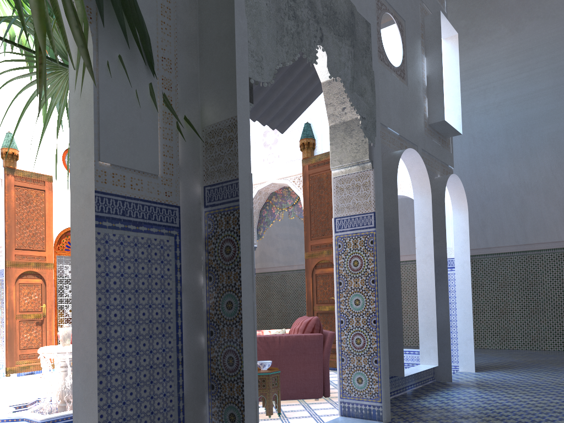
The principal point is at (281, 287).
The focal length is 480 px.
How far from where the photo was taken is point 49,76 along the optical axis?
2.19 metres

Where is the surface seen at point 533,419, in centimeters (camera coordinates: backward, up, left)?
(-273, -75, -142)

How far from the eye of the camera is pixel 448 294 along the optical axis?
408 cm

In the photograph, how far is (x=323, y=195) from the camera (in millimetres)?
5605

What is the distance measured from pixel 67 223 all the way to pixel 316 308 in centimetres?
352

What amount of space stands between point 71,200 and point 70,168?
108 millimetres

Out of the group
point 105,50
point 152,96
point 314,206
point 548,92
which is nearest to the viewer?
point 105,50

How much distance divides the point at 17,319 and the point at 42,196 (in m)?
1.58

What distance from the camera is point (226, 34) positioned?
2022 millimetres

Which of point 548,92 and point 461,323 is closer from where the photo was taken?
point 461,323

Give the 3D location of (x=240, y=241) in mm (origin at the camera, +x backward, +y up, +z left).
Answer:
(-1959, 188, 169)

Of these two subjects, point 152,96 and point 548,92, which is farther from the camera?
point 548,92

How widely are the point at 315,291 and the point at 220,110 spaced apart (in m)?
3.79

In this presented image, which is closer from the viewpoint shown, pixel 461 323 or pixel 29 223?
pixel 461 323

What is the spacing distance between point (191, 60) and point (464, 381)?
3.30 meters

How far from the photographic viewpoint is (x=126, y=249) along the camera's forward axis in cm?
177

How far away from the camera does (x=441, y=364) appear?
412 centimetres

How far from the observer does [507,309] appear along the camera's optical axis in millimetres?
6594

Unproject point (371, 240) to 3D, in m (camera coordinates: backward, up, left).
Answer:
(-2.79, 0.27, -0.52)

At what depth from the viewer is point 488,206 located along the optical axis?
6766 mm

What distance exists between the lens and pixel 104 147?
1.72 metres

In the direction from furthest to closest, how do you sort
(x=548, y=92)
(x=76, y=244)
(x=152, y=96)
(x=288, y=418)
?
(x=548, y=92)
(x=288, y=418)
(x=152, y=96)
(x=76, y=244)

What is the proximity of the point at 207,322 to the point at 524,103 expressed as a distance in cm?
627
